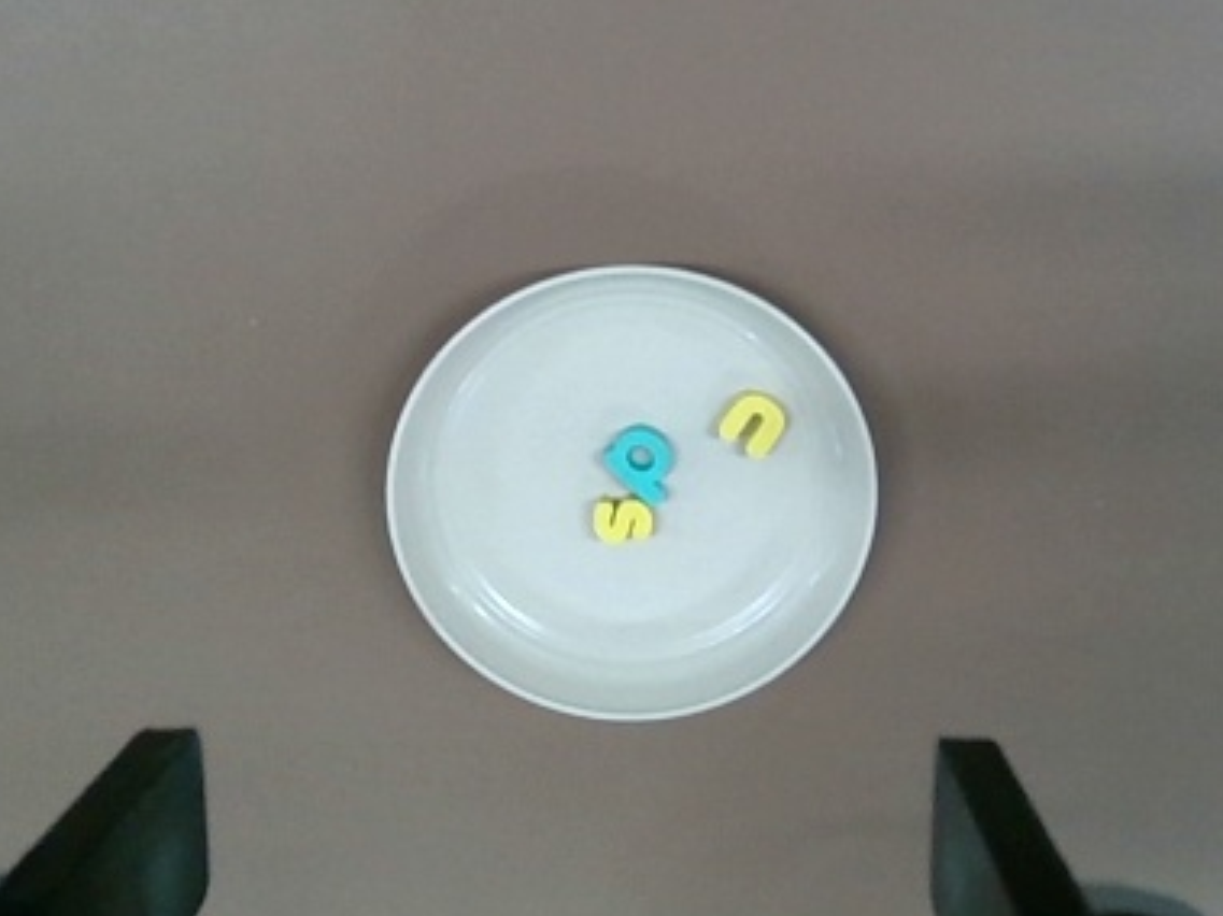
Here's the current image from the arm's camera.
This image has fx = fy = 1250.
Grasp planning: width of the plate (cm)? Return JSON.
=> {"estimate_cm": 20.0}
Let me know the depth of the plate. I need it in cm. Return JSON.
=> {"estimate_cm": 51.3}
